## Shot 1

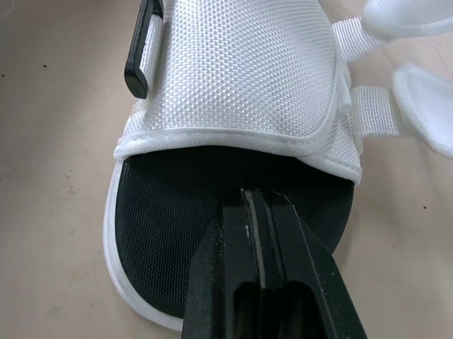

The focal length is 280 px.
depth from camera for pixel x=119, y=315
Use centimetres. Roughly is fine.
~8 cm
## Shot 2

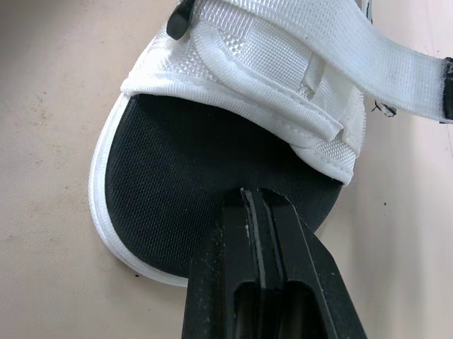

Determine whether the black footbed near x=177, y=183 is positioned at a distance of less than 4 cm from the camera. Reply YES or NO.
NO
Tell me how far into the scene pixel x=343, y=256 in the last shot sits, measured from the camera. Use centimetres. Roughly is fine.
~14 cm
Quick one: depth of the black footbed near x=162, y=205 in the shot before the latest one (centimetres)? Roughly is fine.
~9 cm
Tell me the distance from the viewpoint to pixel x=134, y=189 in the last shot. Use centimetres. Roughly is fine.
~8 cm
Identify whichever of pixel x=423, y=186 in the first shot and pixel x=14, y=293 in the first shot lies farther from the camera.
pixel x=423, y=186 in the first shot
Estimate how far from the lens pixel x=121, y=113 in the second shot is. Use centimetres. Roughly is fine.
~8 cm
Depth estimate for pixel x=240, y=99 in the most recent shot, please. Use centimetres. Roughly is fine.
~8 cm
